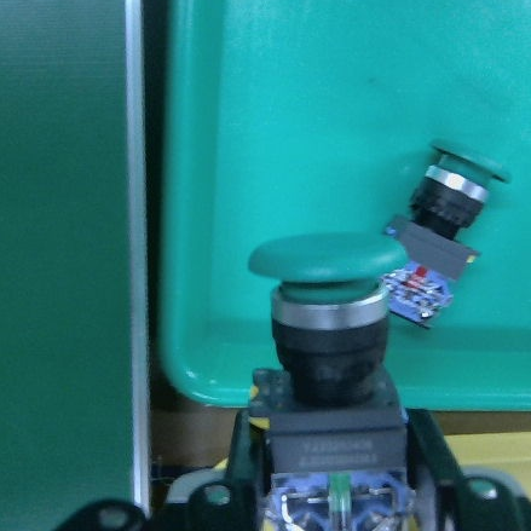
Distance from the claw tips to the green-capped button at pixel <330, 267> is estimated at 57 millimeters.
